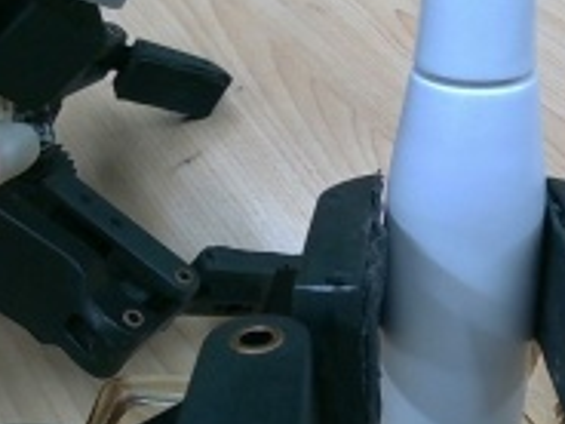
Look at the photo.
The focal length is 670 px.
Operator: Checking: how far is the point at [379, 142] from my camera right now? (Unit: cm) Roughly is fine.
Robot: Somewhere near 26 centimetres.
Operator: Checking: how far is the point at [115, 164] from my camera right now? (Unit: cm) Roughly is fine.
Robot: Somewhere near 28 centimetres.
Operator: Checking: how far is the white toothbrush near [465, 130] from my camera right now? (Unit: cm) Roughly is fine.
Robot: Somewhere near 8 centimetres.
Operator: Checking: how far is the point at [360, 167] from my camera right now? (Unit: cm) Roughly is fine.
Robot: Somewhere near 26 centimetres.
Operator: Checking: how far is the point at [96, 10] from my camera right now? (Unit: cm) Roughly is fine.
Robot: Somewhere near 17 centimetres.
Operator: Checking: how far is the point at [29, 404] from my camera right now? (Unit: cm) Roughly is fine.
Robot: Somewhere near 23 centimetres.
